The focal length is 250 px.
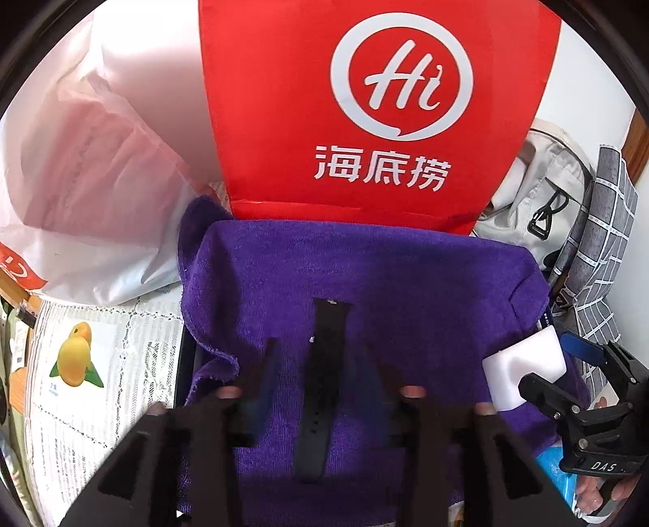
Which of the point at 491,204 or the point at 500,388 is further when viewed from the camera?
the point at 491,204

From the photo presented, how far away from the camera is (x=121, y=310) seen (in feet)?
0.558

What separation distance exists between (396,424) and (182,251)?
18.1 centimetres

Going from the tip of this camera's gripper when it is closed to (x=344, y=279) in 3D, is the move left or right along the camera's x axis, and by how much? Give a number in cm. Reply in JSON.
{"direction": "right", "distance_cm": 2.0}

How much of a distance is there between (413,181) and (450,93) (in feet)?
0.239

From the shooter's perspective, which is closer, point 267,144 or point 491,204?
point 267,144

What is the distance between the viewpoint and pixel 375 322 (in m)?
0.188

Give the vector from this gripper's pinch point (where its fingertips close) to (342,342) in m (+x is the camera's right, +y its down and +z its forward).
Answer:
(0.016, 0.009, 0.044)

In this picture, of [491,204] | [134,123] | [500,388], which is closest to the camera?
[134,123]

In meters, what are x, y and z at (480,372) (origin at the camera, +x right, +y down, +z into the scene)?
(0.136, 0.077, 0.169)

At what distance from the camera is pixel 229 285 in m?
0.181

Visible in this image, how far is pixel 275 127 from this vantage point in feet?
0.415

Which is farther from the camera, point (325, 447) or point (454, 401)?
point (454, 401)

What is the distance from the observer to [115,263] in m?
0.130

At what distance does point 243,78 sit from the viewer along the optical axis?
3.82 inches

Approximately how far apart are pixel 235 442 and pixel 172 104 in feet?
0.951

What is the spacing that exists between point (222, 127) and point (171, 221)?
0.270 ft

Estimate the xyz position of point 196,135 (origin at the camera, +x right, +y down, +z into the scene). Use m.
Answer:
(-0.131, -0.155, 0.208)

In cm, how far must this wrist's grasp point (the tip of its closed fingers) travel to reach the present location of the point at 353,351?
5.1

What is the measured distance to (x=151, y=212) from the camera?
140 millimetres

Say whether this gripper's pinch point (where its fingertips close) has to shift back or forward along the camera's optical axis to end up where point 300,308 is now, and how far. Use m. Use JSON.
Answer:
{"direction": "forward", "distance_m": 0.057}

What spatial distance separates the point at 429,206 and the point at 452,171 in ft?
0.123

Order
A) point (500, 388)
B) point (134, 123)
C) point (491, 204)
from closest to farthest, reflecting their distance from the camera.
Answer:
point (134, 123) < point (500, 388) < point (491, 204)

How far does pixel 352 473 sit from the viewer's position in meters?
0.127

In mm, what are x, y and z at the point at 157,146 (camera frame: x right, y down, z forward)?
(-115, -95, 129)

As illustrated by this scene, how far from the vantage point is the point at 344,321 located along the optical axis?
0.185 metres

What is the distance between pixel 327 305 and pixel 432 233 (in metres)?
0.110
